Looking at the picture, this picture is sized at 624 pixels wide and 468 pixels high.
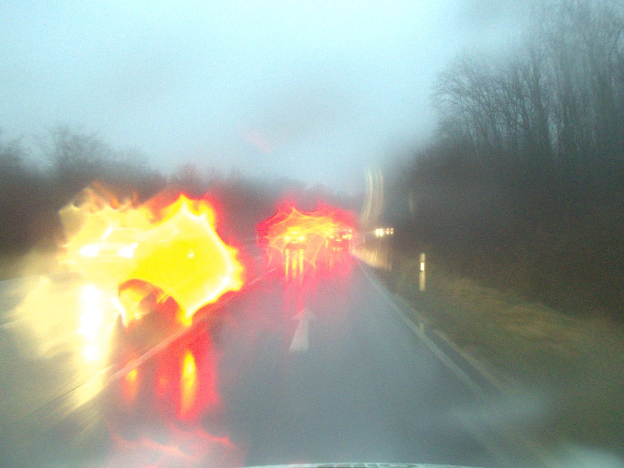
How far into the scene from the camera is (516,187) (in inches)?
1116

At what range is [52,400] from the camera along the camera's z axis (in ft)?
19.2

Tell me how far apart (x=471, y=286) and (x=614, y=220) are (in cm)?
398

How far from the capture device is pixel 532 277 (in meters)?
20.3

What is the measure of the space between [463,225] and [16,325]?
27202mm

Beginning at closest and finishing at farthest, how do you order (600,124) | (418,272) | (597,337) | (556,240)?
(597,337) < (418,272) < (556,240) < (600,124)

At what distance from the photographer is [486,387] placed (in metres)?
6.41

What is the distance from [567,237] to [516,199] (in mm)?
8060

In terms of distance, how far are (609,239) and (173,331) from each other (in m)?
11.2

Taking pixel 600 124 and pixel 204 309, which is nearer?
pixel 204 309

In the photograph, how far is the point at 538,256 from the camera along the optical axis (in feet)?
66.5

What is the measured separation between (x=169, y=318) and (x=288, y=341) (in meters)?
3.40

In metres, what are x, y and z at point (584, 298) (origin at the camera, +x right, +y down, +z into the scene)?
(6.55, 1.48, 14.93)

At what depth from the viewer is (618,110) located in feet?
112

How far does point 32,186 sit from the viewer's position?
141ft

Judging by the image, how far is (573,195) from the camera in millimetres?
19636

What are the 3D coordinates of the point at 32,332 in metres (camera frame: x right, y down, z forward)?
(-4.21, 1.42, 9.66)

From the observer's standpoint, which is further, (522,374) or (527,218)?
(527,218)

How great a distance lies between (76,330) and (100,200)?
39.1 metres

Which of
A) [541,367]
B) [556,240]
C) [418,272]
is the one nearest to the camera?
[541,367]

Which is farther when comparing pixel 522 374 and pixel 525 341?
pixel 525 341

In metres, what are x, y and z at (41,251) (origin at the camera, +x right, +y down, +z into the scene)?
(-14.60, 0.90, 34.58)

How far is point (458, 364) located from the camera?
7.66m
